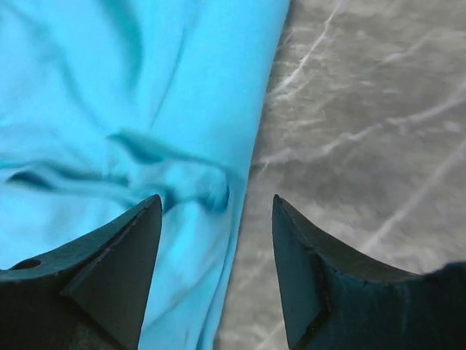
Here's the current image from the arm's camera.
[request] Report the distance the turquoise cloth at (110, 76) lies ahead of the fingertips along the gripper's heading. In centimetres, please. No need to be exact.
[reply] 8 cm.
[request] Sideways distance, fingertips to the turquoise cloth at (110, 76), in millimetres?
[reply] 61 mm to the left.
